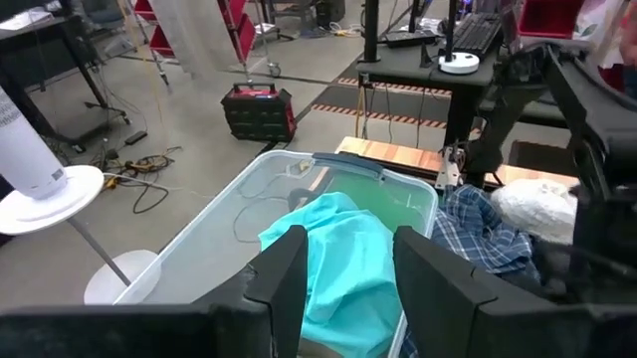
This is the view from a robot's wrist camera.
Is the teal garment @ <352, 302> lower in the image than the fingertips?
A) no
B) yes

B)

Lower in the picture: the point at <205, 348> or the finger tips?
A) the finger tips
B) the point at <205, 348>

B)

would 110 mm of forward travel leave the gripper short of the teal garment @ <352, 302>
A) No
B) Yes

B)

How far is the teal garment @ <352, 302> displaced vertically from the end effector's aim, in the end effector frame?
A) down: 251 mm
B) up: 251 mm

A)

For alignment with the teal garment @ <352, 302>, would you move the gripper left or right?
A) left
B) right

B)

